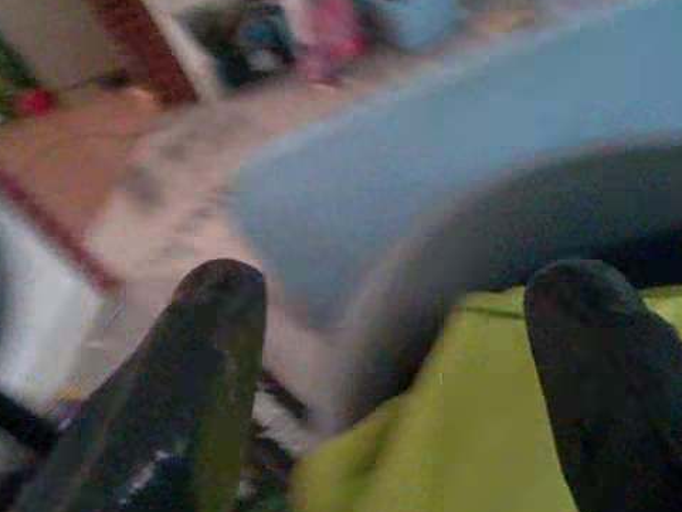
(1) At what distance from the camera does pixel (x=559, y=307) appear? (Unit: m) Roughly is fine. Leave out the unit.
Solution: 0.09
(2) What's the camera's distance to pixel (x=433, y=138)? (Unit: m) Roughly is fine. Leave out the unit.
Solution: 0.40
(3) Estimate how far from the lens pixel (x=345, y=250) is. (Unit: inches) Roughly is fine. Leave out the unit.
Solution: 17
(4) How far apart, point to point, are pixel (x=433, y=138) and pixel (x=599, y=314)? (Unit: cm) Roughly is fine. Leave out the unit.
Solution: 33
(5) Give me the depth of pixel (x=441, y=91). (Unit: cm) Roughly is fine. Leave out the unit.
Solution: 38
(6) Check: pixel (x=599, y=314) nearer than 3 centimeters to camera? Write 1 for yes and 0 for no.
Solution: 0
